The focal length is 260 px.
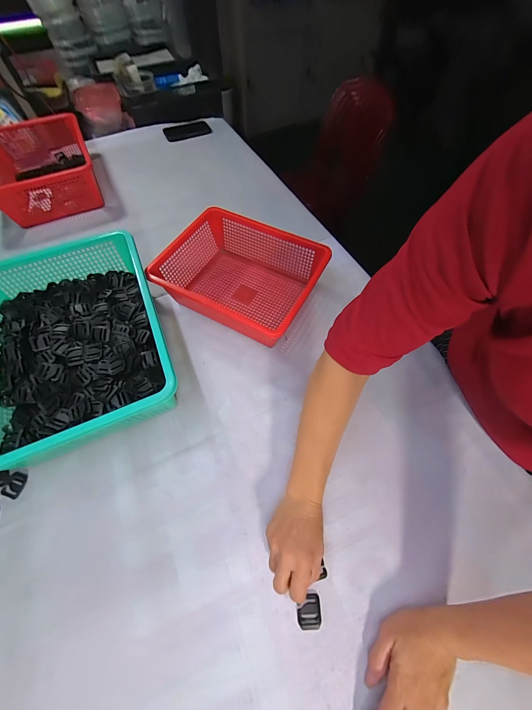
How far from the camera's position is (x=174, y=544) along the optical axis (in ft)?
1.253

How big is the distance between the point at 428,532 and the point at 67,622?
0.507 metres

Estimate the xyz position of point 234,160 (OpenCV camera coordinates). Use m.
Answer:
(-0.102, -0.625, 0.828)

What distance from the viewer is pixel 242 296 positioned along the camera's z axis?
594mm

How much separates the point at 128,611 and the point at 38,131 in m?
1.213

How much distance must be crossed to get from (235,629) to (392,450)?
33.1 cm

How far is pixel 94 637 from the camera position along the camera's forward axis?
1.110 ft

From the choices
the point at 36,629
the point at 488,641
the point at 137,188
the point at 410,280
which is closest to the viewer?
the point at 410,280

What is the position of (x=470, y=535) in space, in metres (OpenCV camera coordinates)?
(0.297, 0.262, 0.381)

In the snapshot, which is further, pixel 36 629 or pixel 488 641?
pixel 36 629

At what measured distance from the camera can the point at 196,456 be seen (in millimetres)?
435

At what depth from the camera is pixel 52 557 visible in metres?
0.377

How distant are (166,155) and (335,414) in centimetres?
99.4

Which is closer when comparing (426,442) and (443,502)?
(443,502)

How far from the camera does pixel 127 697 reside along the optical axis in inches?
12.38

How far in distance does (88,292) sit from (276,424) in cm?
44.7

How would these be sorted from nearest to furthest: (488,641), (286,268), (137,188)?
(488,641), (286,268), (137,188)

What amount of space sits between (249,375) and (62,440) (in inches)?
11.53

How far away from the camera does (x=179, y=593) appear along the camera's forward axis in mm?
358

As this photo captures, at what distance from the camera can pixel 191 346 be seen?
53.1 cm

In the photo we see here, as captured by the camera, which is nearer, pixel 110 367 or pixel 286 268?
pixel 110 367

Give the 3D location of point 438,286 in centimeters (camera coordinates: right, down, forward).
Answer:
(13.2, -5.3, 19.9)

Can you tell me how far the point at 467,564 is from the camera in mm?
363
